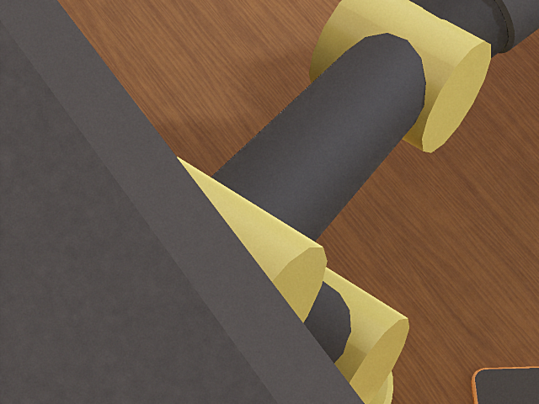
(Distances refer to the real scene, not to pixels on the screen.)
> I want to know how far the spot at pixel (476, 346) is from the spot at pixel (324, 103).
In the real scene, the spot at pixel (476, 346) and the spot at pixel (324, 103) are separated by 11.5 inches, point to point.
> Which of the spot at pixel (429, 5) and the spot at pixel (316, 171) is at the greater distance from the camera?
Of the two, the spot at pixel (429, 5) and the spot at pixel (316, 171), the farther is the spot at pixel (429, 5).
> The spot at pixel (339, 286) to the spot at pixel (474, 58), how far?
A straight line from the spot at pixel (339, 286) to the spot at pixel (474, 58) would be 7.0 inches long.
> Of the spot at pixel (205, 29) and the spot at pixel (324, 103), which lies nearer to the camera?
From the camera's viewpoint, the closer of the spot at pixel (205, 29) and the spot at pixel (324, 103) is the spot at pixel (324, 103).
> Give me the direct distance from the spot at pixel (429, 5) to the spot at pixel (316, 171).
Measured in 3D, the distance from the spot at pixel (429, 5) to the spot at pixel (316, 171) is 9.4 inches.
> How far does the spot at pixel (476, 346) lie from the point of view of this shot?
The spot at pixel (476, 346) sits 42.2 inches from the camera.
